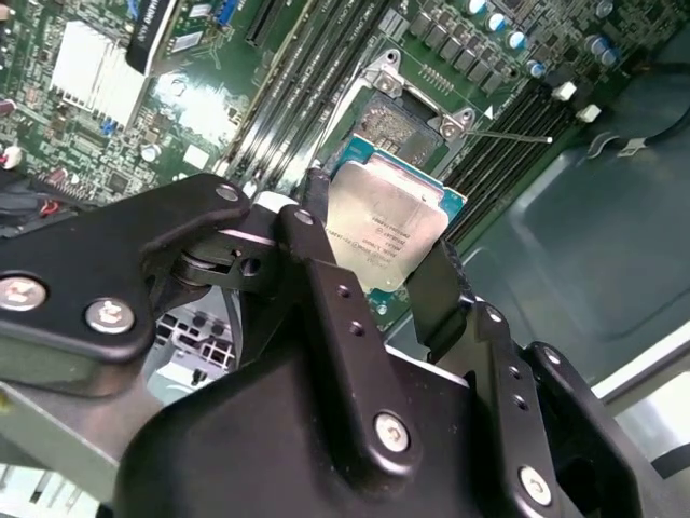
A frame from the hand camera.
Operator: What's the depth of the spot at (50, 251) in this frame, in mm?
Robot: 67 mm
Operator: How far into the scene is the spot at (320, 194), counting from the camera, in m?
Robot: 0.135 m
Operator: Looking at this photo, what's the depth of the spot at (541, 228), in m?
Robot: 0.250 m
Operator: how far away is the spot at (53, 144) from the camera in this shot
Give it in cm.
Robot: 26.6 cm
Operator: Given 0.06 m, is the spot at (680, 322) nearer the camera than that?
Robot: no
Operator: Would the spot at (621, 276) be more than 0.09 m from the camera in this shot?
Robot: yes
